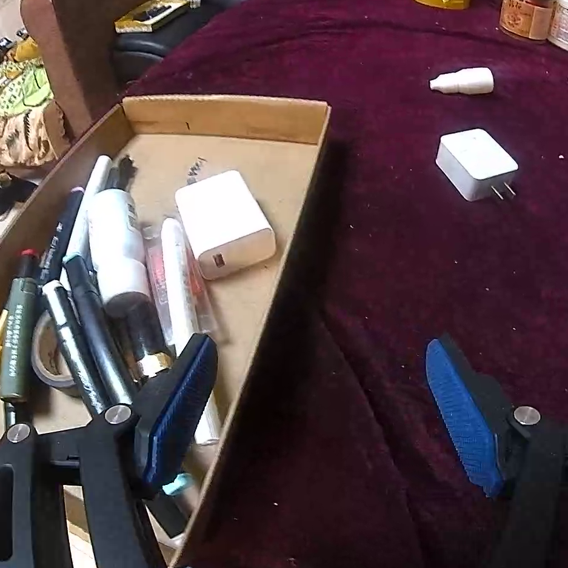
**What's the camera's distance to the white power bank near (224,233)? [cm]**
roughly 20.1 cm

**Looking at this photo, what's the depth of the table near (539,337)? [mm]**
roughly 185 mm

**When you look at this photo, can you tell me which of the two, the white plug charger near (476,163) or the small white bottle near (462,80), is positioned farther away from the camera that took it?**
the small white bottle

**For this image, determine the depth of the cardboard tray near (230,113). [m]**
roughly 0.289 m

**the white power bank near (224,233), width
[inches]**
roughly 1.8 in

